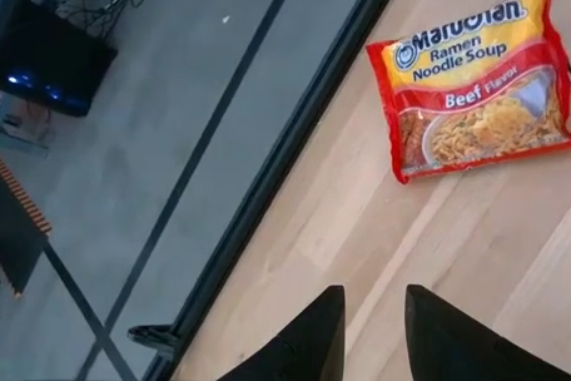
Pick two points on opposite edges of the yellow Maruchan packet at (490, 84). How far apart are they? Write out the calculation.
Real size ~ 13.6 cm
Endpoints: (385, 108), (567, 68)
Size in the image = sqrt((567 - 385)**2 + (108 - 68)**2) = 186 px
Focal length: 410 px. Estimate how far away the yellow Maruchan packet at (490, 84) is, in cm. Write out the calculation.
Depth = focal length * real size / size in the image = 410 * 13.6 / 186 = 30.0 cm
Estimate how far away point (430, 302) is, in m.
0.093
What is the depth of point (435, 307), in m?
0.090
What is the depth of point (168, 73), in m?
2.139
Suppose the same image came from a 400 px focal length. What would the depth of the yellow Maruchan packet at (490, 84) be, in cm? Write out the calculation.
Depth = focal length * real size / size in the image = 400 * 13.6 / 186 = 29.2 cm
